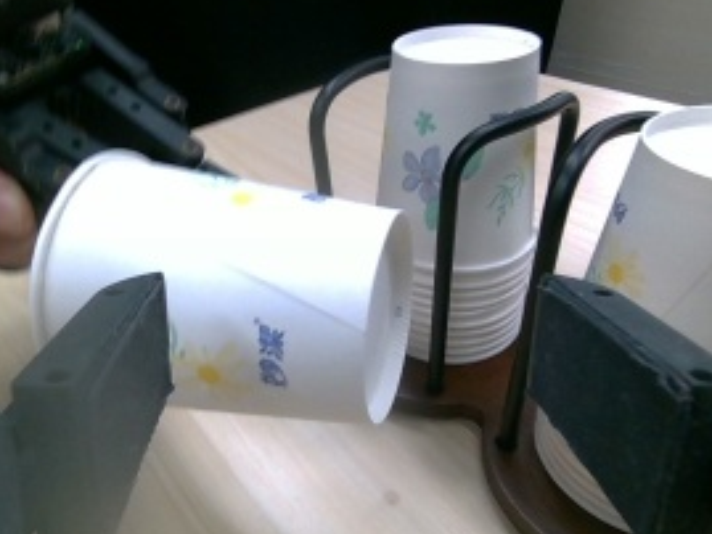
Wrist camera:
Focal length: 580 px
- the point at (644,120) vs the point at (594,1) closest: The point at (644,120)
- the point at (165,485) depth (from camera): 22.9 cm
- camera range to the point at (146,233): 12.8 cm
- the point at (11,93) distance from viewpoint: 16.1 cm
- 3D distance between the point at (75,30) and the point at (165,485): 17.6 cm
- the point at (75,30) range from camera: 18.4 cm
